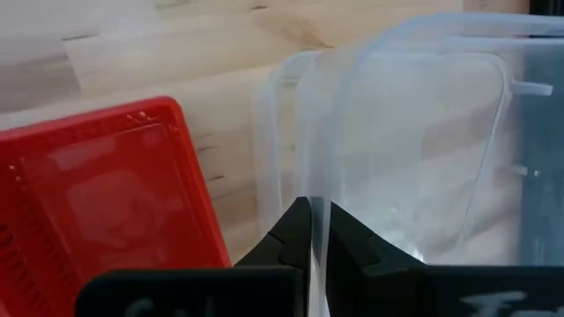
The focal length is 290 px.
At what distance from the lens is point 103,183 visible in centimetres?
20.4

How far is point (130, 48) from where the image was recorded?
20.0 centimetres

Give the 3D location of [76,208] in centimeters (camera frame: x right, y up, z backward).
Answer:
(-14.8, -3.3, -20.0)

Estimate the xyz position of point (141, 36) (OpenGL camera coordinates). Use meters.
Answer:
(-0.102, 0.089, -0.201)

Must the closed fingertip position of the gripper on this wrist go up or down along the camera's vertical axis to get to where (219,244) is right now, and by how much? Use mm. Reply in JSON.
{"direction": "down", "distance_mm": 34}

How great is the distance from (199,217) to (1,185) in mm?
118

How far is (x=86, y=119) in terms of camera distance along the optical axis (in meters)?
0.139

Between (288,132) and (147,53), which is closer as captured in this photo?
(147,53)

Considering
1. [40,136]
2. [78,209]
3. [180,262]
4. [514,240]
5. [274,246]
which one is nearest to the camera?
[274,246]

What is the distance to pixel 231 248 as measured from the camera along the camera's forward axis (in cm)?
25.7

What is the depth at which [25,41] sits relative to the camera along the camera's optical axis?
0.590ft

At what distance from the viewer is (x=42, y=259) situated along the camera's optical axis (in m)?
0.178

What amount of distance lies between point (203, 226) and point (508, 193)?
0.405 m

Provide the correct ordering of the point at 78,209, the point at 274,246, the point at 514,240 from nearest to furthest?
the point at 274,246
the point at 78,209
the point at 514,240

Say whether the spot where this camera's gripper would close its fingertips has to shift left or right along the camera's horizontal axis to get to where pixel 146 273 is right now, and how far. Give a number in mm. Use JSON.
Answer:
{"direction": "left", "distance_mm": 27}

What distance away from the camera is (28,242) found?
172 mm

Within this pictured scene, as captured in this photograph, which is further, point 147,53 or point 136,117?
point 147,53

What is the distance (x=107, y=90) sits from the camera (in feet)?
0.657

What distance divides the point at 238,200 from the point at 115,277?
0.216 m

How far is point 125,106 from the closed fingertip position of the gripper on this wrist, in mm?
108

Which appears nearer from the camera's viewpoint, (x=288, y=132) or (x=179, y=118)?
(x=179, y=118)

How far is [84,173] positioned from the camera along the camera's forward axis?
7.80 inches

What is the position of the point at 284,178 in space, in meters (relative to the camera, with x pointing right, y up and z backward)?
(0.000, -0.015, -0.262)

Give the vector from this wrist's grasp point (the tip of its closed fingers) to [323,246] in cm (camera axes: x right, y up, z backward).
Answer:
(0.2, -0.6, 2.4)

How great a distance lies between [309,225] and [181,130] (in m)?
0.105

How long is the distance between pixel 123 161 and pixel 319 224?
0.174 meters

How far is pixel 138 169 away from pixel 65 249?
74mm
